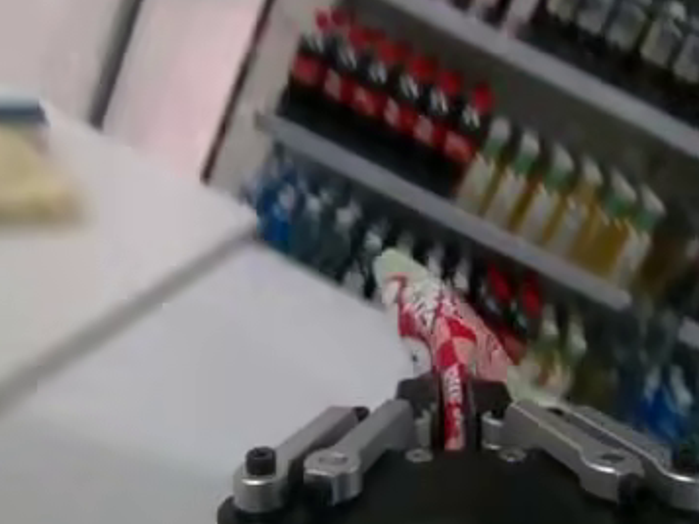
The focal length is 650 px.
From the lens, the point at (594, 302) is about 4.9 feet away.
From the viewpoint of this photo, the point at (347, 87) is 4.5 feet away.
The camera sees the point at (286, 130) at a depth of 4.6 feet.
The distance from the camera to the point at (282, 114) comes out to 4.6 feet.
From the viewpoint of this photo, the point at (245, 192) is 4.9 feet away.
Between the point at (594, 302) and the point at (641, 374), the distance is 0.8 feet.
